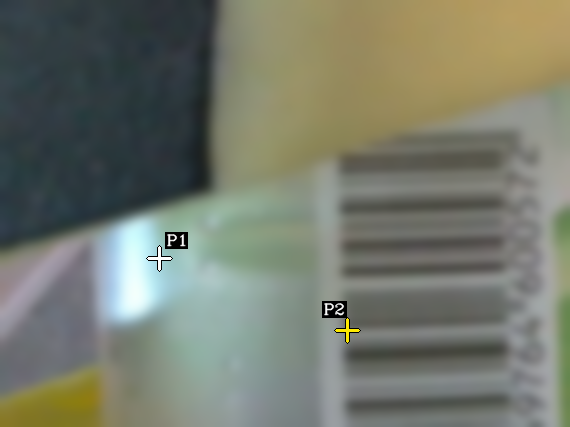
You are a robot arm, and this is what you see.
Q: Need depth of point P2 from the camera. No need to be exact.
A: ~6 cm.
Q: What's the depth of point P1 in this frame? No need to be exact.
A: ~6 cm.
